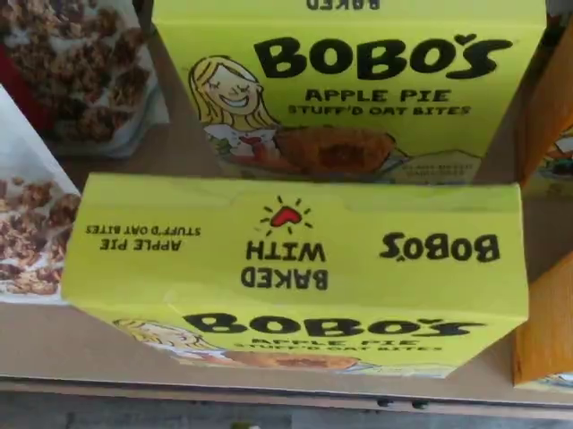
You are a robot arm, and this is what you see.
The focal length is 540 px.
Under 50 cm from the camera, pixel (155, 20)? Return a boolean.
True
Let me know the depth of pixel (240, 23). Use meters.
0.217
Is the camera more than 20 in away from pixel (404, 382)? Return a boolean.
False
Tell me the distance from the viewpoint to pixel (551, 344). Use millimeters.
249
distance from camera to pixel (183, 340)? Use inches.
9.2
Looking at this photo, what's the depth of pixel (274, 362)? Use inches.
10.8
